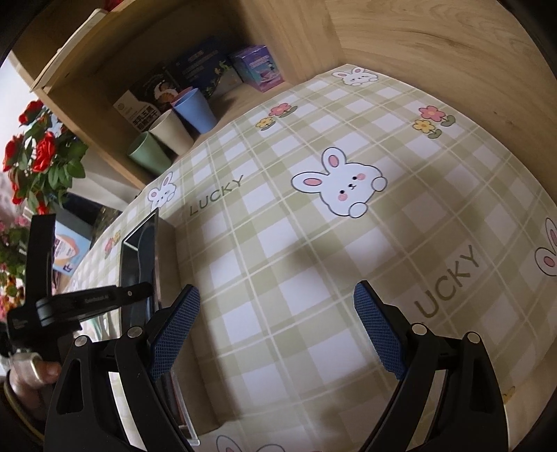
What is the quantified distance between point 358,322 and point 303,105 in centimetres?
32.8

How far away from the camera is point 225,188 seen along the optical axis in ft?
0.933

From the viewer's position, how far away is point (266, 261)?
20.4 cm

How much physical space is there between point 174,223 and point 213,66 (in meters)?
0.516

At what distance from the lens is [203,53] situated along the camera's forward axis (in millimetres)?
440

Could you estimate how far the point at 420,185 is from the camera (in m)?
0.172

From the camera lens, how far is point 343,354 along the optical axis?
13.7cm

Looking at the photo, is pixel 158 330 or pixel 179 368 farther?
pixel 179 368

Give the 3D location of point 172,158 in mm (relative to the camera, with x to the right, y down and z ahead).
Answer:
(-254, -181, 470)

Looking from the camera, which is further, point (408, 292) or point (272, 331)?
point (272, 331)

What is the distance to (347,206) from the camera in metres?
0.195

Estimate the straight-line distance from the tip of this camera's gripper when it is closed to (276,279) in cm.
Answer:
6.2

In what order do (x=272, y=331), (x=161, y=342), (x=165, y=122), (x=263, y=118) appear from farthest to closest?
1. (x=165, y=122)
2. (x=263, y=118)
3. (x=272, y=331)
4. (x=161, y=342)

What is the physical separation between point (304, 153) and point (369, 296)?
0.205 metres

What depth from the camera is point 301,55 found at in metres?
0.326

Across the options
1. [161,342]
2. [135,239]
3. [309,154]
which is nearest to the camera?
[161,342]

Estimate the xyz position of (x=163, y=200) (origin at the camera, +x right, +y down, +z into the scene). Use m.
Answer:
(-0.201, -0.055, 0.348)

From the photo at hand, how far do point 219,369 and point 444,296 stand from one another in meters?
0.205

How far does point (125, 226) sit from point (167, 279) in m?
0.272

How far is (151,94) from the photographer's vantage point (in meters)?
0.420

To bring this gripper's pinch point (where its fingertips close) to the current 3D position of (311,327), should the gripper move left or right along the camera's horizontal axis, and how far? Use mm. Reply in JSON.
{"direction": "right", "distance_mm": 28}

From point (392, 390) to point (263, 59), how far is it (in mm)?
597

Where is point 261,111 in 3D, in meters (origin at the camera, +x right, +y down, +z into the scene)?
(-0.025, -0.225, 0.359)

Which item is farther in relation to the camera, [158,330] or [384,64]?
[384,64]

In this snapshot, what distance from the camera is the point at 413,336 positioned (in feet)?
0.207

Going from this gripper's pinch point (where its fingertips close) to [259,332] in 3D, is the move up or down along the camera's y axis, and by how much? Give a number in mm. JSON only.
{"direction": "down", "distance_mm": 51}

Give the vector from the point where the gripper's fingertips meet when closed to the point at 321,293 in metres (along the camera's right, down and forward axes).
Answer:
(0.037, 0.015, 0.039)
